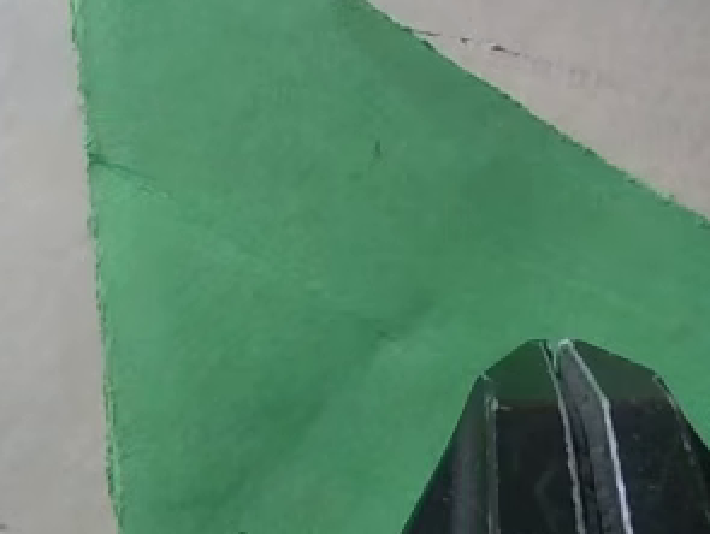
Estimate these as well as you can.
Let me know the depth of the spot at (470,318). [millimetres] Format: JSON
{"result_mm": 103}

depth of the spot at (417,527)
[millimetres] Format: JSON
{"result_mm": 72}

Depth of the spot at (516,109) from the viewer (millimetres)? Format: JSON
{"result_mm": 118}

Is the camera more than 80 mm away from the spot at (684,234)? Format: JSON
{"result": true}

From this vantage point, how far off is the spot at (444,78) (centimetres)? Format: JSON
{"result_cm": 11.9}

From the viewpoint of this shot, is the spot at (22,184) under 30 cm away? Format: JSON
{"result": true}

